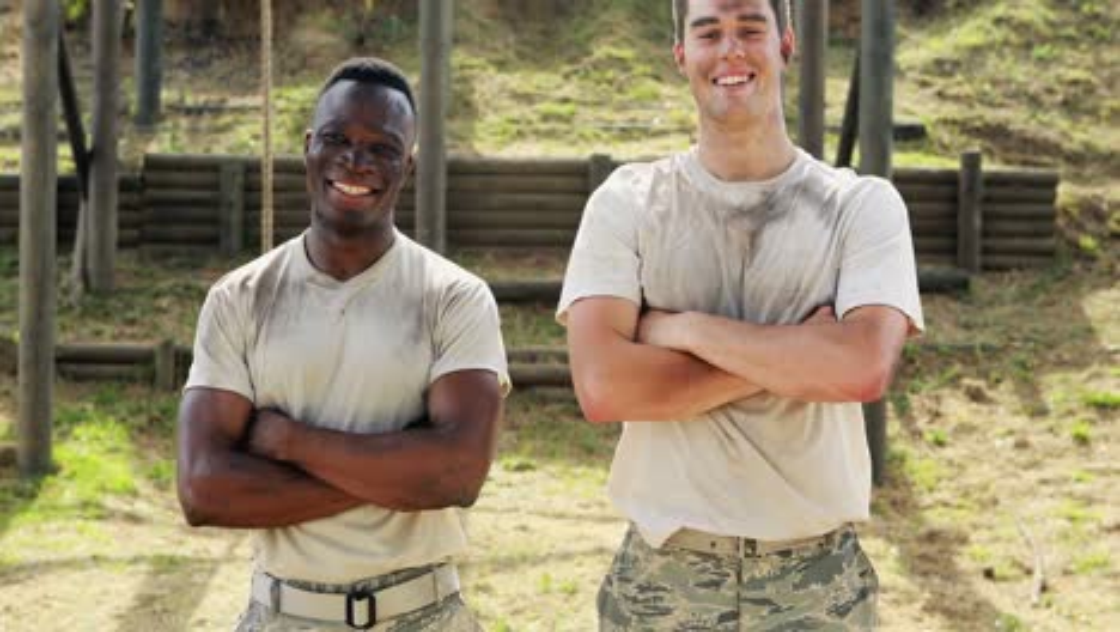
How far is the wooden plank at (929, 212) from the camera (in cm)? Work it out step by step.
Endpoints: (908, 211), (956, 209)
Actual span ≈ 32.7 cm
Span in the image = √((956 - 908)² + (211 - 209)²) = 48 px
Focal length ≈ 1650 px
Distance from the camera = focal length × actual span / span in the image = 1650 × 32.7 / 48 = 1124.1 cm
